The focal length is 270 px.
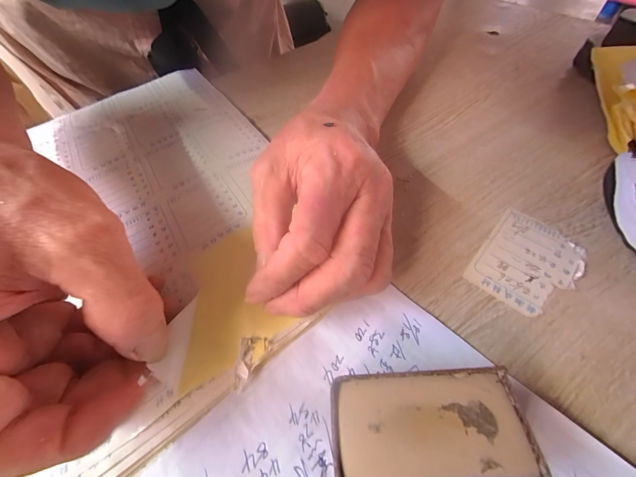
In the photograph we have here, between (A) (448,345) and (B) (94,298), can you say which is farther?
(A) (448,345)

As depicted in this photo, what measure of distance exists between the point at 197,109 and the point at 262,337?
244 mm

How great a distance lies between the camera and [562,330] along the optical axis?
140 mm

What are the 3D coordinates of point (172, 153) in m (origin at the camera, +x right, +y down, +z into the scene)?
(-0.130, -0.076, 0.243)

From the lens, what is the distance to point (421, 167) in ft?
0.719

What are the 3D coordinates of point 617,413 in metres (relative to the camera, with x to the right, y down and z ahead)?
(0.131, 0.077, 0.119)

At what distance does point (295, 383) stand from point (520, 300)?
0.131m

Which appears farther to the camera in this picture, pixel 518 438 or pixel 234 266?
pixel 234 266

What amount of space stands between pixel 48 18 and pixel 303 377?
0.464 metres

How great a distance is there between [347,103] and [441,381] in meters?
0.172

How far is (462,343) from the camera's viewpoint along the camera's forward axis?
140 millimetres

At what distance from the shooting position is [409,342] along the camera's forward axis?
5.64 inches

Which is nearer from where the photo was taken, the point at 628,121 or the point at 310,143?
the point at 310,143

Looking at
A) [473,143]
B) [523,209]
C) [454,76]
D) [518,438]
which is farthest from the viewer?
[454,76]

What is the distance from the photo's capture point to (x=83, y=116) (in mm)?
290

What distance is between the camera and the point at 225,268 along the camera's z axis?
0.164m

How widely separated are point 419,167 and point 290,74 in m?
0.214

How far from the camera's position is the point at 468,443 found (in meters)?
0.089

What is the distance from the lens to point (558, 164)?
0.209 meters

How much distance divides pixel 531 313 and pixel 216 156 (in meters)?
0.244

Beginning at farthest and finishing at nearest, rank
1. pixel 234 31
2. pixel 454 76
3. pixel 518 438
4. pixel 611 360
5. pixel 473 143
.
pixel 234 31, pixel 454 76, pixel 473 143, pixel 611 360, pixel 518 438

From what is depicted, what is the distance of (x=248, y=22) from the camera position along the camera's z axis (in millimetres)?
404

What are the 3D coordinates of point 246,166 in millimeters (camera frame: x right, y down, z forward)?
(-58, -59, 221)
